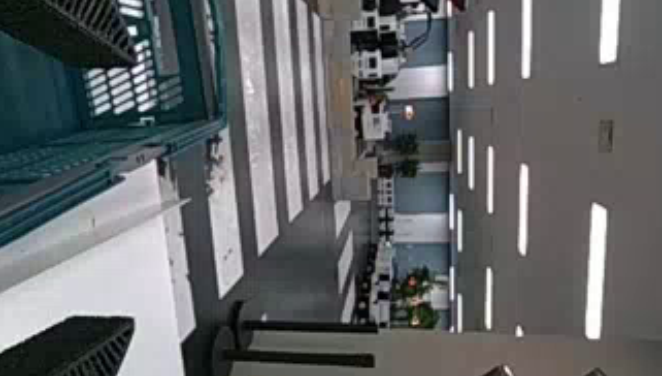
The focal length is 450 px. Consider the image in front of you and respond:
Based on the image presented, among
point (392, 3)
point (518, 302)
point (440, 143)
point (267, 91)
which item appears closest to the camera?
point (267, 91)

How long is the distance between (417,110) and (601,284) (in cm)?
841.5

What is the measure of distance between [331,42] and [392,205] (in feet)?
20.656

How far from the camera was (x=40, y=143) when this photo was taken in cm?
39.1

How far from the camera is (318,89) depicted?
5837 mm

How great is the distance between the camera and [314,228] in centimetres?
530.1

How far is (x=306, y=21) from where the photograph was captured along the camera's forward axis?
5172 mm

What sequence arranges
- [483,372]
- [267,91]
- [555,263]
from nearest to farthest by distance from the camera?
[483,372] → [267,91] → [555,263]

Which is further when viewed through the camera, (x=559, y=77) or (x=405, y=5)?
(x=405, y=5)

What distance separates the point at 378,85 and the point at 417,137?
7.781 feet

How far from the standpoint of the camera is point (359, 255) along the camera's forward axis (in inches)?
398.83

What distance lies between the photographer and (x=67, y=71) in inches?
17.09

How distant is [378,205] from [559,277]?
746.0cm

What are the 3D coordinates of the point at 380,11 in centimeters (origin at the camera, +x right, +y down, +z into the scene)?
(98.5, -356.2, 912.0)

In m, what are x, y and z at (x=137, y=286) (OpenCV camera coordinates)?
(-0.239, 0.121, 0.535)

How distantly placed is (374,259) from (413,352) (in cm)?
867.5

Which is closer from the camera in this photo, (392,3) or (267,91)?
(267,91)

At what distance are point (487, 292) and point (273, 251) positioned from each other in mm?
5971

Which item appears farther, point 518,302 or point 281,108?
point 518,302

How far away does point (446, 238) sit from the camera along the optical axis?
1186.0 cm

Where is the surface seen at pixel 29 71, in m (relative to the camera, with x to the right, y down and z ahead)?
(-0.272, -0.106, 0.386)

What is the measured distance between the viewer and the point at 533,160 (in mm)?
5741

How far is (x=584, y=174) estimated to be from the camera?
4195 millimetres
